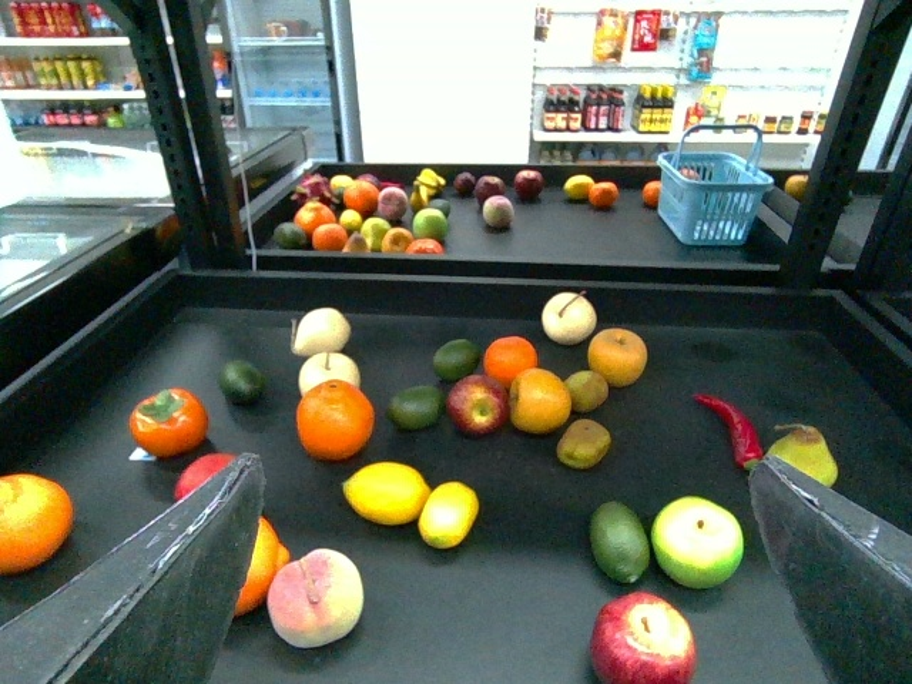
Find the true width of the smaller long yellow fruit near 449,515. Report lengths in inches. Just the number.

2.2

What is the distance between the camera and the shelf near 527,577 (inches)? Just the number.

22.6

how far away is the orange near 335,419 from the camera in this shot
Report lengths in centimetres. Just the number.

68.8

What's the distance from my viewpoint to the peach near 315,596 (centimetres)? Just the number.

49.3

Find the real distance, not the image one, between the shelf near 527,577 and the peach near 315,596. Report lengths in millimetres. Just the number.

212

